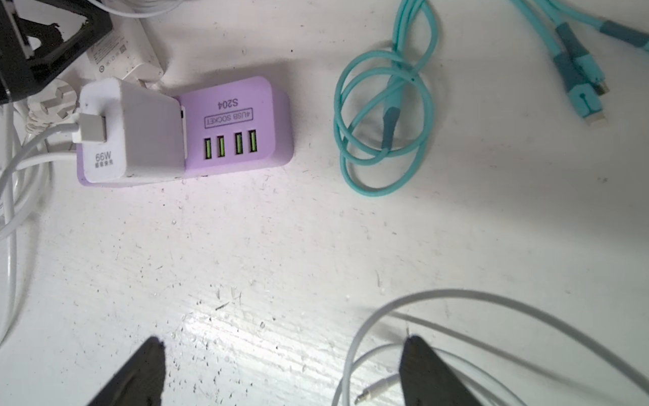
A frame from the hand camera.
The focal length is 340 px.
- Quick one: depth of the spot at pixel (512, 374) (centimetres)?
- 19.9 centimetres.
- Give me the depth of the spot at pixel (629, 101). (Unit: centimetres)
- 18.1 centimetres.
- I want the one farther from the camera, the spot at pixel (232, 313) or the spot at pixel (392, 58).
- The spot at pixel (232, 313).
